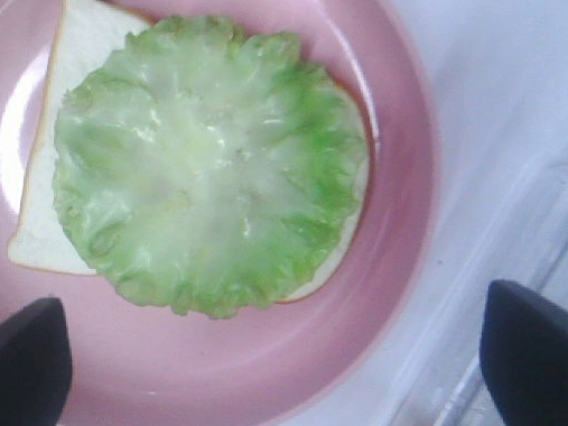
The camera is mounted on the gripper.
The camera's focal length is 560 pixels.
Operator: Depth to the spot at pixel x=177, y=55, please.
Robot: The spot at pixel x=177, y=55 sits about 19.9 cm away.
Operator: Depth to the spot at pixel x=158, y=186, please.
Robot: The spot at pixel x=158, y=186 sits about 20.8 cm away.
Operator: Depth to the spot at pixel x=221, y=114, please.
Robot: The spot at pixel x=221, y=114 sits about 20.5 cm away.
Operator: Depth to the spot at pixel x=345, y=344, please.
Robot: The spot at pixel x=345, y=344 sits about 23.0 cm away.
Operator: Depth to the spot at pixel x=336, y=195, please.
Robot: The spot at pixel x=336, y=195 sits about 21.3 cm away.
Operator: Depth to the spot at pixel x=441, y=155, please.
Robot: The spot at pixel x=441, y=155 sits about 24.2 cm away.
